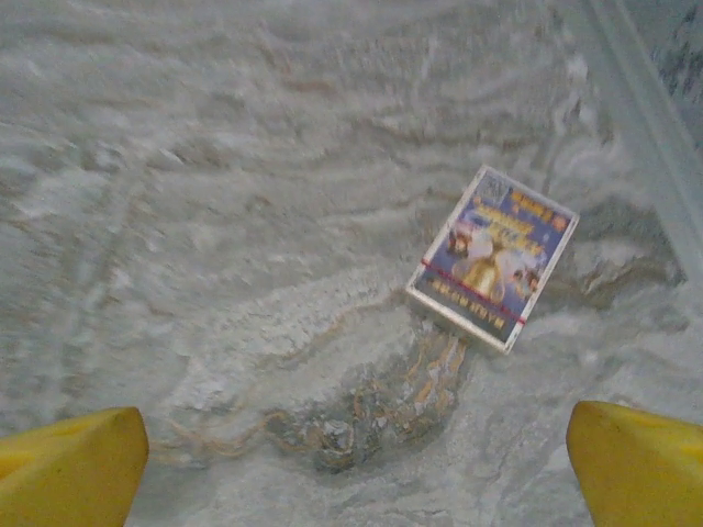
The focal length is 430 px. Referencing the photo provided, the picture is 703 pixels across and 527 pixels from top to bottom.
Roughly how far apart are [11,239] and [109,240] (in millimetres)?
58

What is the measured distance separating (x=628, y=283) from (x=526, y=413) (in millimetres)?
95

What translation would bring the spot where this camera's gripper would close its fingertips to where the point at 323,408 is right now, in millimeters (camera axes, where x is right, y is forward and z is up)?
(-16, 124, -38)

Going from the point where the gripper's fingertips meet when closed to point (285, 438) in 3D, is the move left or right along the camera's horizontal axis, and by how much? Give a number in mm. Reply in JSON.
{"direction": "left", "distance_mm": 35}

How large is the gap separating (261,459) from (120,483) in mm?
136

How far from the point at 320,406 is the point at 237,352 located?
52mm

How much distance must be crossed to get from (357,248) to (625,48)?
0.262 metres

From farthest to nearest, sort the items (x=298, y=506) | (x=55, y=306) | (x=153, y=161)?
(x=153, y=161) > (x=55, y=306) > (x=298, y=506)

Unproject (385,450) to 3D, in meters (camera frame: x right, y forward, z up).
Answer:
(0.016, 0.211, -0.092)

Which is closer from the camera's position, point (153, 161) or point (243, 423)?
point (243, 423)

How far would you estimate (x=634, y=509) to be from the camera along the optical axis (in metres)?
0.074

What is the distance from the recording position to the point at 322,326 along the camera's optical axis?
0.231 m

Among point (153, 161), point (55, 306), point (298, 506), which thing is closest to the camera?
point (298, 506)

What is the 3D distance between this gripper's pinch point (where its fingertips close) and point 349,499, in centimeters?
13.5

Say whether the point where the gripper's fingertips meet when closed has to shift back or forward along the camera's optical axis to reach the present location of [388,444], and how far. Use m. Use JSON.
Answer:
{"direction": "forward", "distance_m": 0.119}

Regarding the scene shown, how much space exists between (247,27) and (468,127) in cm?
17.0

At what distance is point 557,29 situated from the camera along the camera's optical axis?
0.298 m

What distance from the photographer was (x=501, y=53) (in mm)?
292

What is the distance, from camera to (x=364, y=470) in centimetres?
20.8

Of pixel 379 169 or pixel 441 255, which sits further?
pixel 379 169

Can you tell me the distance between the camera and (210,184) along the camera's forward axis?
0.259 meters

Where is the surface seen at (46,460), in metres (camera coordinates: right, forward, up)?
(-0.049, 0.068, -0.031)

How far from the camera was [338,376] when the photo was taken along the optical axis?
0.223 meters

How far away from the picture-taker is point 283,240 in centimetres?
24.7

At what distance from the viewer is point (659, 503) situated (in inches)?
2.67

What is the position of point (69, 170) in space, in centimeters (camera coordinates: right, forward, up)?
(-17.5, 26.2, 5.8)
